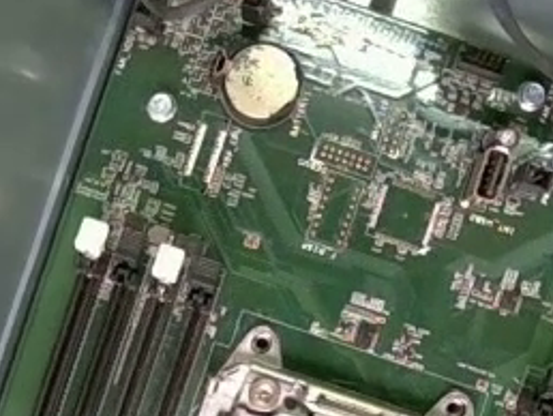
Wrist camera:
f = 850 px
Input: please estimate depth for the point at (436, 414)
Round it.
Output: About 23 cm from the camera.
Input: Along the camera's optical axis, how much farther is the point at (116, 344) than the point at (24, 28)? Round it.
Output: By about 5 cm.
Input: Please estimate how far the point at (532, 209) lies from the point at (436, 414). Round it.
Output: Somewhere around 6 cm.
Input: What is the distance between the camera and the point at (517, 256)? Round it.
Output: Somewhere near 23 cm.
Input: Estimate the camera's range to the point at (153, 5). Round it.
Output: 22 cm.
